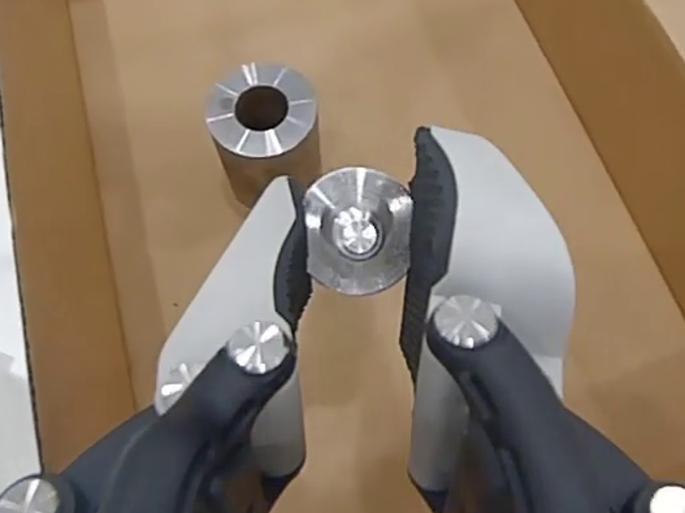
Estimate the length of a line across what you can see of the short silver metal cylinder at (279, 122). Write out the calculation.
True size ≈ 3.5 cm
Edges: (216, 146), (317, 108)
Size in the image = √((317 − 216)² + (146 − 108)²) = 108 px
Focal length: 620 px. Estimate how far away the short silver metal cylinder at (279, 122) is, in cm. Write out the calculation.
Distance = focal length × true size / size in the image = 620 × 3.5 / 108 = 20.1 cm
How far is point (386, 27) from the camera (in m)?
0.29
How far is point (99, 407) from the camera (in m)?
0.19
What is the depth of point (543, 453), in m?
0.07
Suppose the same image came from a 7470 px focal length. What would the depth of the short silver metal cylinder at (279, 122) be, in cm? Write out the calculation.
Distance = focal length × true size / size in the image = 7470 × 3.5 / 108 = 242.1 cm
